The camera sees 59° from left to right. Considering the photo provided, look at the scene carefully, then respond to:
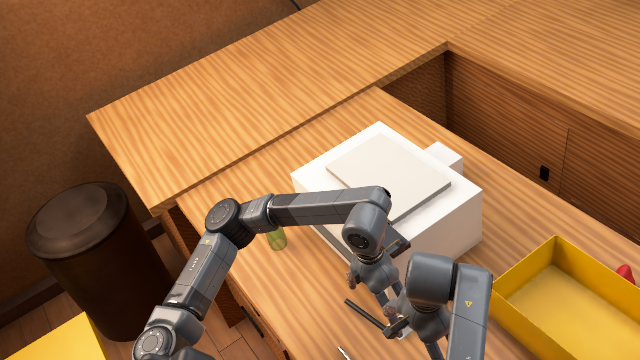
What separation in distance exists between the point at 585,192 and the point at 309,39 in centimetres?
143.1

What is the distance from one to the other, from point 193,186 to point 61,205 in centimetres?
79.1

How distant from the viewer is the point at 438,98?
2.81m

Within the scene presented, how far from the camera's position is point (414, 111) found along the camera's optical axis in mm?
2252

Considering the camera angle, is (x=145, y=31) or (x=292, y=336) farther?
(x=145, y=31)

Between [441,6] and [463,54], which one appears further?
[441,6]

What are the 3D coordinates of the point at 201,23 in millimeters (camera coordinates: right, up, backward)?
(-605, 799, -2906)

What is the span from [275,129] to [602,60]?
1.32 meters

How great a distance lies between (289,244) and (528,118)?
1217 mm

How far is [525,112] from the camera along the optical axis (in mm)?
2402

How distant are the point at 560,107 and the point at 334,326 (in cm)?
129.7

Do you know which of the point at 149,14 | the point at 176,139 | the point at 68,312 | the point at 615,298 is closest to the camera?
the point at 615,298

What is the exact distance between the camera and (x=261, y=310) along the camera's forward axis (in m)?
1.69

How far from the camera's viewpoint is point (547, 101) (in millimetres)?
2270

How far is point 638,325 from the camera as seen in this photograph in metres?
1.45

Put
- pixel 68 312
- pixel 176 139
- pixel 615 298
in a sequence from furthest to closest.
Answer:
pixel 68 312, pixel 176 139, pixel 615 298

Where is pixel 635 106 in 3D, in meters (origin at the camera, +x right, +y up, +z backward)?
(1.116, 0.260, -2.013)

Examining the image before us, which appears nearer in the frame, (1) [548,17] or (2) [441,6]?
(1) [548,17]

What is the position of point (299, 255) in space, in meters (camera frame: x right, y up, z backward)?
(-0.066, -0.242, -1.822)

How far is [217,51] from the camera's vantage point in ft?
9.38

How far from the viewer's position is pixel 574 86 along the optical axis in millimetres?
2154

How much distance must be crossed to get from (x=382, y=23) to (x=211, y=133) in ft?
3.37

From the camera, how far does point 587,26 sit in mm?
2428
